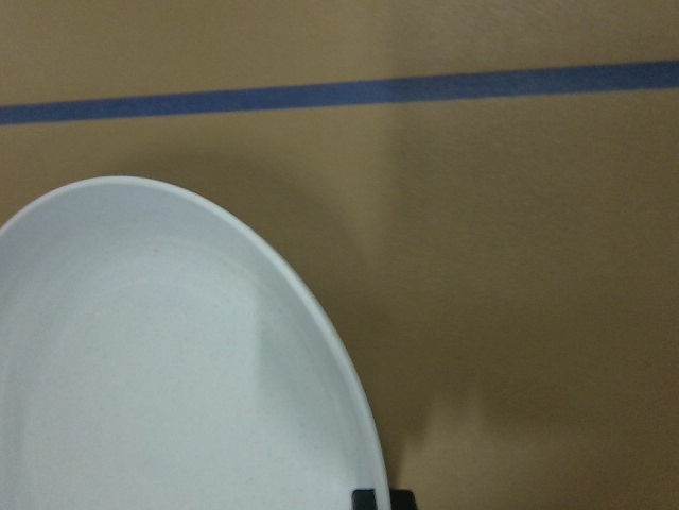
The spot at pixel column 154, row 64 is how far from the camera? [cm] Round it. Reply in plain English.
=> The camera is 22 centimeters from the spot at pixel column 154, row 64.
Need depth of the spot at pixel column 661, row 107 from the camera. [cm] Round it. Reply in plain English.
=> Roughly 17 centimeters from the viewpoint.
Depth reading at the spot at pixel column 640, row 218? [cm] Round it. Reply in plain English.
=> Estimated at 17 centimeters.
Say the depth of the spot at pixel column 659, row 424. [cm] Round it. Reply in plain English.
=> It's 17 centimeters away.
